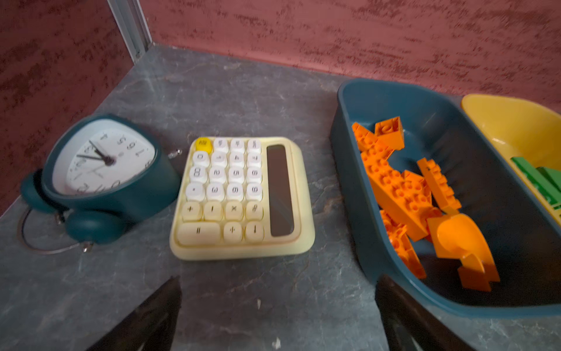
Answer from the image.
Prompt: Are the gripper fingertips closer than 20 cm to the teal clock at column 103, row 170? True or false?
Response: True.

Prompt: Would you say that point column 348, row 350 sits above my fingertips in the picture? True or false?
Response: False.

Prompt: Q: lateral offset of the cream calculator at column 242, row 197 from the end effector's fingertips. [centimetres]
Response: Left by 3.4 cm.

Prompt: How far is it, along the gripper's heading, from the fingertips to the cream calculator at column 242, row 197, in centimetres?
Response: 9.5 cm.

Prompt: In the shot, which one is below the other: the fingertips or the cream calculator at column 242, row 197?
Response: The fingertips.

